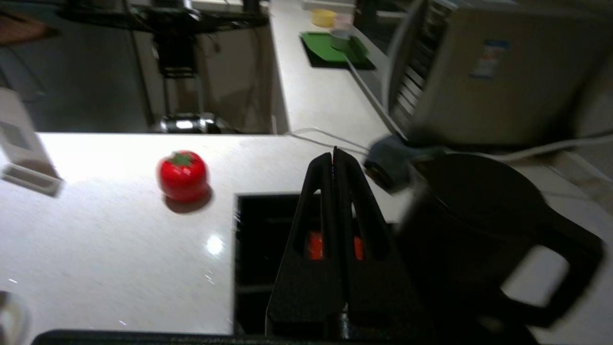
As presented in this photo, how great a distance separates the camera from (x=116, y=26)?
121.8 cm

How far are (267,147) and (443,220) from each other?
40.2cm

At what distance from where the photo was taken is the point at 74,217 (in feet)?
1.46

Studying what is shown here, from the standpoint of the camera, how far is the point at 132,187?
1.639 feet

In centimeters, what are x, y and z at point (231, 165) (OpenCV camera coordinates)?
(-13.6, -1.4, 55.9)

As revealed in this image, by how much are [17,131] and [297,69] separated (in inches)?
26.52

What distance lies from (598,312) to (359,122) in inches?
20.03

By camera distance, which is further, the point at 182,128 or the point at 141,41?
the point at 141,41

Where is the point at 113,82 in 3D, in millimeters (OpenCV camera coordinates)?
(-1045, -492, 1661)

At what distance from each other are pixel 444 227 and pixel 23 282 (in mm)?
480

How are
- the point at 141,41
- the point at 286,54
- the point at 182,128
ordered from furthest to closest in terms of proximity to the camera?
the point at 141,41 > the point at 182,128 > the point at 286,54

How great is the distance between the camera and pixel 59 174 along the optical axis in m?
0.50

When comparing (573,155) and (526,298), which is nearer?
(526,298)

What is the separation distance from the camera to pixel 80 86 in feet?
5.37

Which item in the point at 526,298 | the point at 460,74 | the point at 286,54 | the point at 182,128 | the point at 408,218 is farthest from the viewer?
the point at 182,128

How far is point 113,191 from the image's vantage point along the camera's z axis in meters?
0.49

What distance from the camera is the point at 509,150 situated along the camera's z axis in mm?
658

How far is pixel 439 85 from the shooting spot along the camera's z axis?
536mm

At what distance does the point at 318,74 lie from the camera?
915mm

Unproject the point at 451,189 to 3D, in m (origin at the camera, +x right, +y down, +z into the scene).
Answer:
(0.134, 0.015, 0.281)

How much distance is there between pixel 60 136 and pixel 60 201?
0.613ft

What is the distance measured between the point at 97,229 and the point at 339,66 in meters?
0.79

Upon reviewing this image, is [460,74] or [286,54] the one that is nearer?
[460,74]
